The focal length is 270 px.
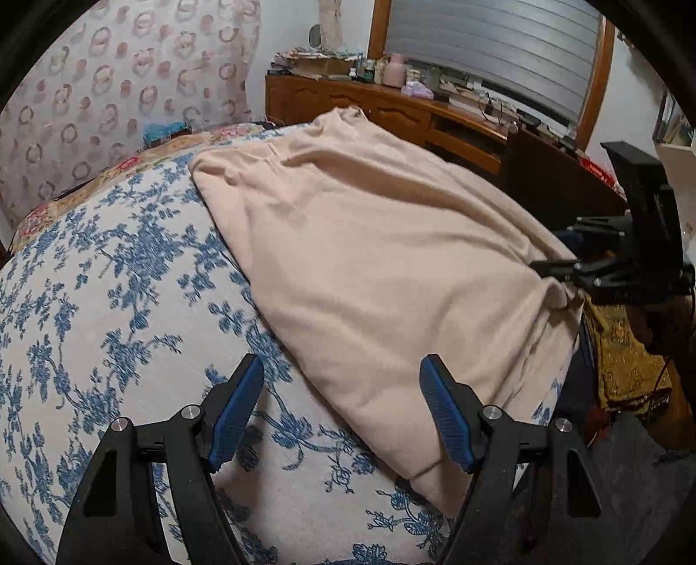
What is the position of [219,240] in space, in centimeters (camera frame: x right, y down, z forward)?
(-9.0, -3.9, 18.2)

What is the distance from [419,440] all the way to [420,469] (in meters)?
0.013

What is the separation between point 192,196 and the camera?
21.7cm

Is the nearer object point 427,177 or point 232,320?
point 232,320

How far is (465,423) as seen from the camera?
70 mm

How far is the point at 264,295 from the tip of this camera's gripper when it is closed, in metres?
0.056

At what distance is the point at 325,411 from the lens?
0.390 feet

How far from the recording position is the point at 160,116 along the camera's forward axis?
1.226 m

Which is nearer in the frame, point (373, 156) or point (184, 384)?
point (184, 384)

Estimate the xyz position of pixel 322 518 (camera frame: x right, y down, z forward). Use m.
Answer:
(-0.008, 0.096, 0.085)

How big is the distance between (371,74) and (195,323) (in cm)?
185.6

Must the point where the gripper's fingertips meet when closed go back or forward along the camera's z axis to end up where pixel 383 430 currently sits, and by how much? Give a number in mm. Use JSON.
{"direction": "back", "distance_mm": 29}

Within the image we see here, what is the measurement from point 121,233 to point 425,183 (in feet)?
0.921

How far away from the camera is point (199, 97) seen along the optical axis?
4.345 ft

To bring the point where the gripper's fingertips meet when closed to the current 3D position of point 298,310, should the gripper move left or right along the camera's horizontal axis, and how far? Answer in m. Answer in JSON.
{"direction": "left", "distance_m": 0.022}

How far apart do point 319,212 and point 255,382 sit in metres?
0.142

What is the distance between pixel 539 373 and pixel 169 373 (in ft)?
0.737

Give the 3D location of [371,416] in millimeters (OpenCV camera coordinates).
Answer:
(13, 52, 105)

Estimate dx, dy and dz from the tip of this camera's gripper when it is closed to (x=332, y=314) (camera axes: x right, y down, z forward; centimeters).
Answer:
(-0.4, -2.4, 0.3)

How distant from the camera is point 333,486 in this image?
95mm

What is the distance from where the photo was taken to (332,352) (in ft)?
0.400

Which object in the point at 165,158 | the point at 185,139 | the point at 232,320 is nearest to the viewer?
the point at 232,320

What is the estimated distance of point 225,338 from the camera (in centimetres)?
13.6

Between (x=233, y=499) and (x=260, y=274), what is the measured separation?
0.122 m

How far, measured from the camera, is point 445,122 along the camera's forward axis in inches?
39.75

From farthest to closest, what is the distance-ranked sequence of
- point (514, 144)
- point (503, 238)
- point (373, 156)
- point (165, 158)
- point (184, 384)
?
1. point (165, 158)
2. point (514, 144)
3. point (373, 156)
4. point (503, 238)
5. point (184, 384)

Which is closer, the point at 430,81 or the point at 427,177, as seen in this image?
the point at 427,177
